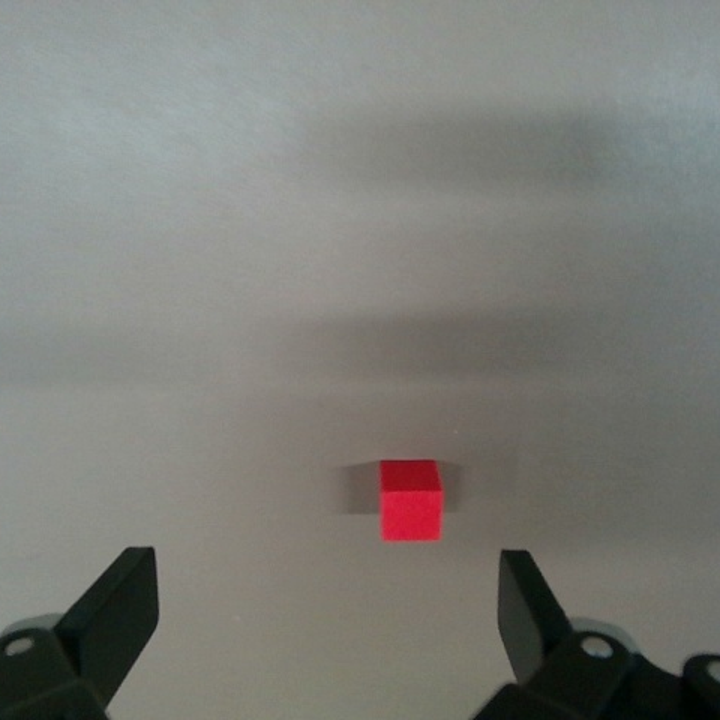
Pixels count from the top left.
Is 0.073 m more than the distance from the fingertips to the small bright red cube @ [413, 495]? no
